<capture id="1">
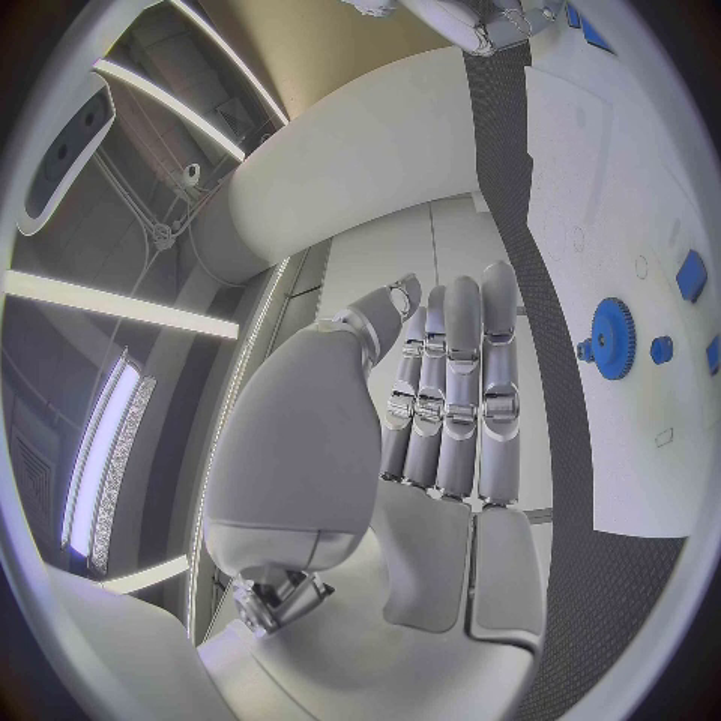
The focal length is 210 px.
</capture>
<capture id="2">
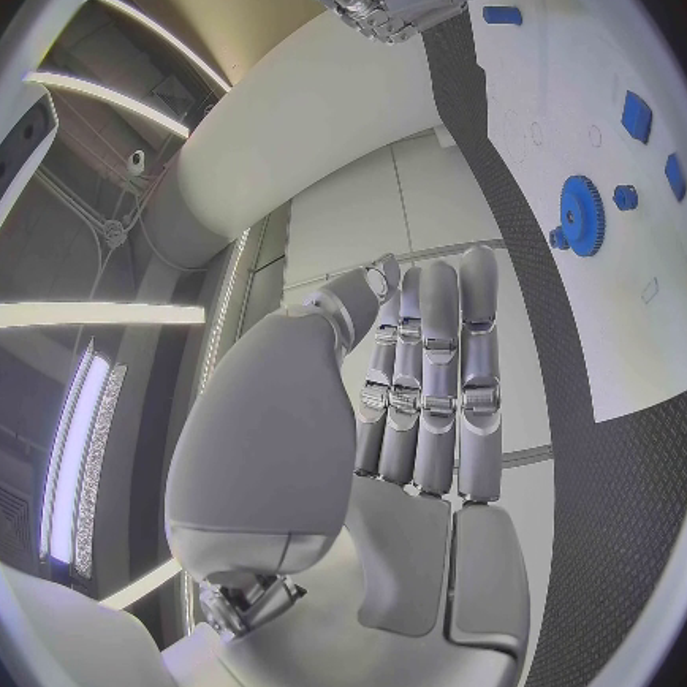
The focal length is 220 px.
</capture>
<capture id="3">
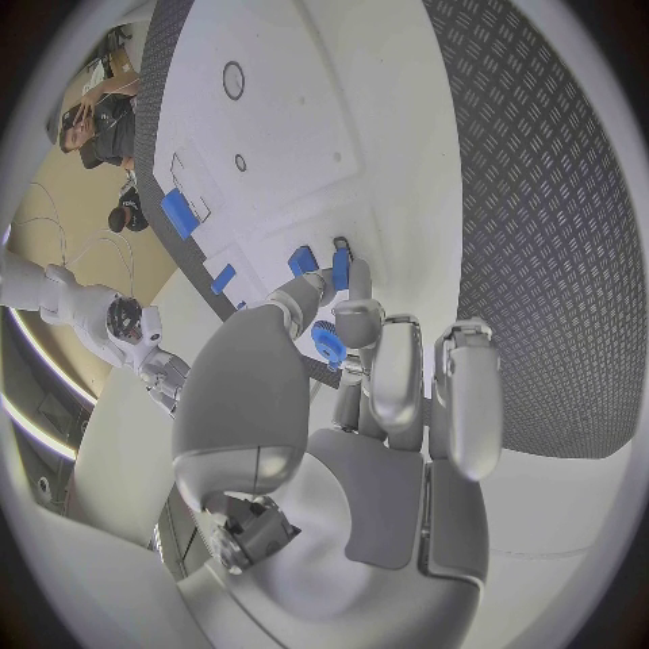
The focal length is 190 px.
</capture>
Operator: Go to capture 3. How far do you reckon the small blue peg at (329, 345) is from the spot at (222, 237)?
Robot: 18 cm
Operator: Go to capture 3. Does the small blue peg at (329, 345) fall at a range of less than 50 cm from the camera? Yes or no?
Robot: yes
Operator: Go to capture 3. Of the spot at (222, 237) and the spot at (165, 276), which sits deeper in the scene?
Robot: the spot at (165, 276)
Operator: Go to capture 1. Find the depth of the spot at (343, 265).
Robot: 153 cm
